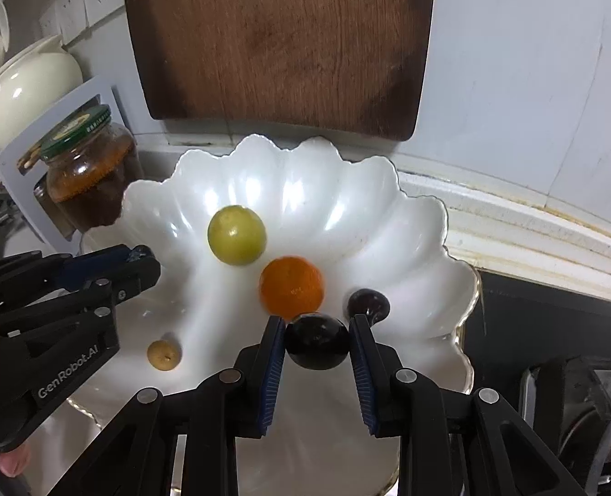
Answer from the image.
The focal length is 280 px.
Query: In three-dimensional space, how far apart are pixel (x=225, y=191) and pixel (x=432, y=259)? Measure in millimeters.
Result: Around 188 millimeters
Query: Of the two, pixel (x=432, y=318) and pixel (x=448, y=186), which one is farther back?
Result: Pixel (x=448, y=186)
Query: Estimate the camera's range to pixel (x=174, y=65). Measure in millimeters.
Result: Around 196 millimeters
